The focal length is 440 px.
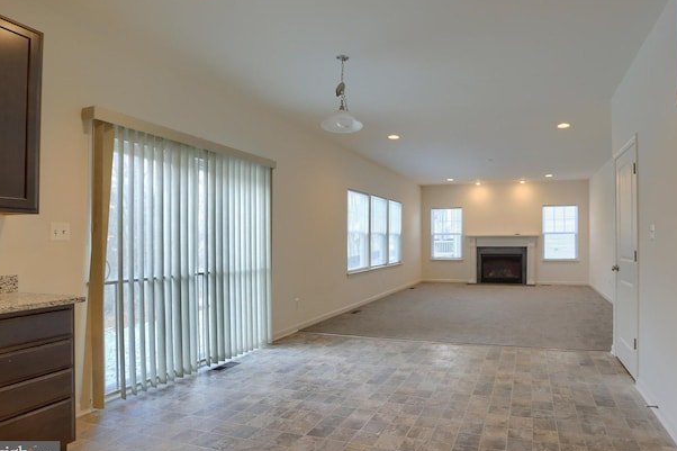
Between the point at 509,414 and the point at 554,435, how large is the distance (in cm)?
37

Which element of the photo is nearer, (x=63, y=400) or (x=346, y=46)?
(x=63, y=400)

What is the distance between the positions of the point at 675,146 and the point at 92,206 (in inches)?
150

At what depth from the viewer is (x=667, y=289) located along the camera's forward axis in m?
2.83

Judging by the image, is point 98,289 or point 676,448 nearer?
point 676,448

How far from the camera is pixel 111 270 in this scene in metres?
3.26

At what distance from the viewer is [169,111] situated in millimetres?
3777

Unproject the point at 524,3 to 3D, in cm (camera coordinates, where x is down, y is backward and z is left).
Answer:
(-142, -282, -119)

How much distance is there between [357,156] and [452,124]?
2.29 meters

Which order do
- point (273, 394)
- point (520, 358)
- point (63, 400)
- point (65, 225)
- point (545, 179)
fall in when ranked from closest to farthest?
point (63, 400) → point (65, 225) → point (273, 394) → point (520, 358) → point (545, 179)

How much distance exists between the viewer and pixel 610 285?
8.31m

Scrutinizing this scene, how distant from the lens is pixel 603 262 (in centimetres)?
903

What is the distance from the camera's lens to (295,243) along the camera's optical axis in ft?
18.6

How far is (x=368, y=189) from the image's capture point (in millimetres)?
8232

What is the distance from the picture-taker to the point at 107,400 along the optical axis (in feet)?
10.6

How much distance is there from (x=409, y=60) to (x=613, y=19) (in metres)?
1.46

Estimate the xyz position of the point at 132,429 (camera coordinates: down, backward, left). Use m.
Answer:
(1.30, -2.84, 1.32)

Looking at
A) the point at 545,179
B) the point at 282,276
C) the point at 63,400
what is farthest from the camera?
the point at 545,179

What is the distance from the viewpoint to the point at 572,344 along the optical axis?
498cm

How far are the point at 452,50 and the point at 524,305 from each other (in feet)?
18.9

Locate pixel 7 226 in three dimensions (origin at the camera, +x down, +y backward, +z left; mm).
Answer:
(6, -2619, 1950)

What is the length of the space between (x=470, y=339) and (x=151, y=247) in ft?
12.3

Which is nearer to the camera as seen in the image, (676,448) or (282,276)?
(676,448)
